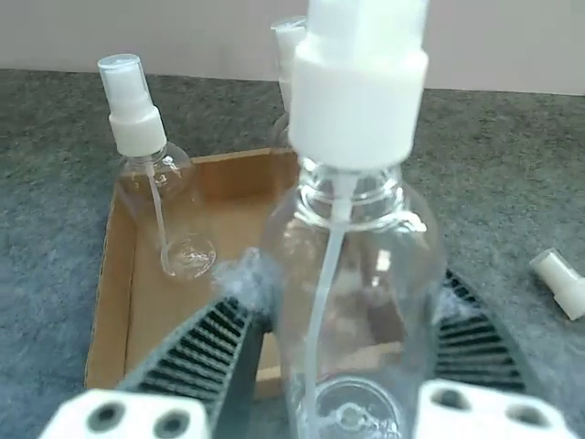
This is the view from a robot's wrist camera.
Ranking the spot at pixel (28,88) and the spot at pixel (420,282) by depth, the farther comes out as the spot at pixel (28,88).
In camera coordinates, the spot at pixel (33,69) has a depth of 42.7 centimetres.
For the spot at pixel (466,68) versus the spot at pixel (192,294), the deeper object is the spot at pixel (466,68).
From the spot at pixel (215,255) to the spot at pixel (420,282) it is 20.4 centimetres.
